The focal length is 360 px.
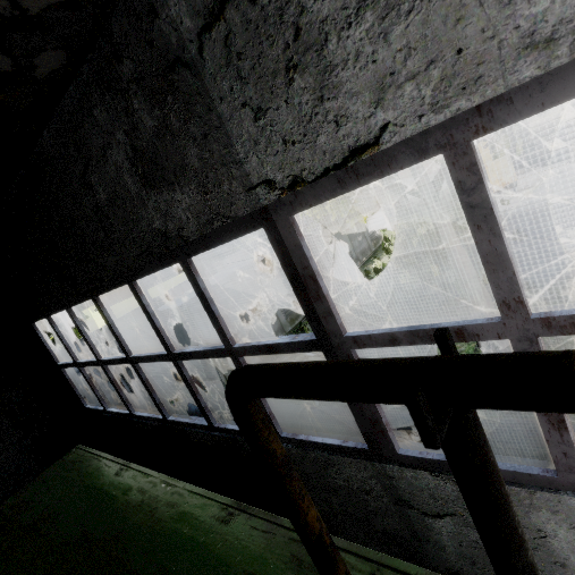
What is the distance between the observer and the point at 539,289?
31.1 feet

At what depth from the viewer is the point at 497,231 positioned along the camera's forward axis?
6.31ft

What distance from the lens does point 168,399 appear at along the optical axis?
582 inches

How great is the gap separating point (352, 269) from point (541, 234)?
884 centimetres

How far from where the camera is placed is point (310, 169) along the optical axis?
2.36 metres

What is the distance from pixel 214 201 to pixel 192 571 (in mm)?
2766

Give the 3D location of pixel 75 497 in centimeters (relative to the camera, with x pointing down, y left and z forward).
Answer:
(244, 248, 446)

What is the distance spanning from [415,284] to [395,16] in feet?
43.9

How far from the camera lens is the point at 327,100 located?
2083mm

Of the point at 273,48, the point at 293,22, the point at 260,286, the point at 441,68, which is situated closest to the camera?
the point at 441,68

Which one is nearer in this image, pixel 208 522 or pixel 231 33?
pixel 231 33

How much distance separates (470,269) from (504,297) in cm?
663

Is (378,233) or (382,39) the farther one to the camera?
(378,233)

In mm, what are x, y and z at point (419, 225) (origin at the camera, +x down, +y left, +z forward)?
(-3926, -8131, 21965)

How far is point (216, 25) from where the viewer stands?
2.27m

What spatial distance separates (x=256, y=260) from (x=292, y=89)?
12564 mm

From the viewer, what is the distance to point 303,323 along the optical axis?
1582cm

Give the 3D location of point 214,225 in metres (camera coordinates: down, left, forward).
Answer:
(-0.56, 0.63, 3.16)

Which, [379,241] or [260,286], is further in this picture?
[379,241]

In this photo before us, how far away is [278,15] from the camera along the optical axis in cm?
202

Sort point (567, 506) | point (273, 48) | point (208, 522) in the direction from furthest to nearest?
point (208, 522) > point (567, 506) > point (273, 48)

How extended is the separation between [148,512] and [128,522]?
0.20 meters

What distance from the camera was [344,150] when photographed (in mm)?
2166
